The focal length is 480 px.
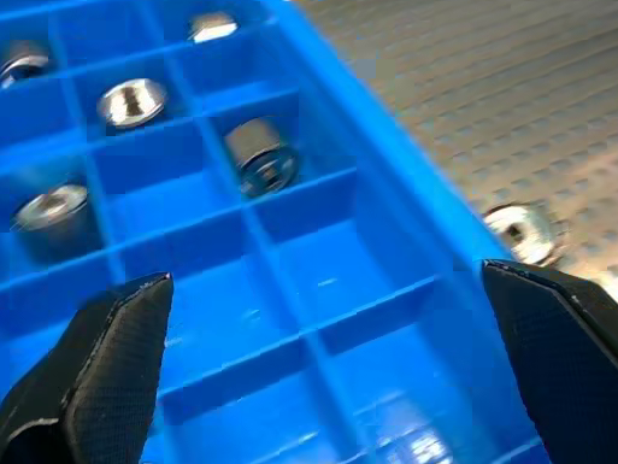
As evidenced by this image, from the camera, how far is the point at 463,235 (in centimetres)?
15.6

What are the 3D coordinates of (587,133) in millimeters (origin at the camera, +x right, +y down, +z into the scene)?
(170, -61, 299)

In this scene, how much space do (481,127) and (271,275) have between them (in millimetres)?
179

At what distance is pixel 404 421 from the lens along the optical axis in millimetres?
174

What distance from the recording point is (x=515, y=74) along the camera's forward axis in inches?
13.17

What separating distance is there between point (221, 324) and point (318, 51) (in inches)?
4.97

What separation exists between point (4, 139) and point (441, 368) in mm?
226

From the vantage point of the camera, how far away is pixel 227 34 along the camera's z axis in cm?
25.3

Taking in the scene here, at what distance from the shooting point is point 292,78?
228 millimetres

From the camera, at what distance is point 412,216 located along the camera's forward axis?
171 millimetres

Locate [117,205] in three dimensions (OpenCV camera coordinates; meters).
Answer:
(-0.090, -0.012, 0.218)

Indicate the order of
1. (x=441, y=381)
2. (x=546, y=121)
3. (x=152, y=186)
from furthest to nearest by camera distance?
(x=546, y=121)
(x=152, y=186)
(x=441, y=381)

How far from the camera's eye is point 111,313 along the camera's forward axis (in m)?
0.076

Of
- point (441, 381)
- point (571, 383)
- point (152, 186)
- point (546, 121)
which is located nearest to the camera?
point (571, 383)

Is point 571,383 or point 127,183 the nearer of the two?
point 571,383

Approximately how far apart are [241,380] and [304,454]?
3.4cm

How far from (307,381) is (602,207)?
19.1cm

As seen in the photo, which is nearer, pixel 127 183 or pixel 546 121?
pixel 127 183

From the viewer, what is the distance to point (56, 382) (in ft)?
0.204

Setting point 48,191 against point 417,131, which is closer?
point 48,191

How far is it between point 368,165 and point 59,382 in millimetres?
146

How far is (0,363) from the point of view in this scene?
0.527ft

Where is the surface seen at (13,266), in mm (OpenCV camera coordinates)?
(-125, 15, 194)
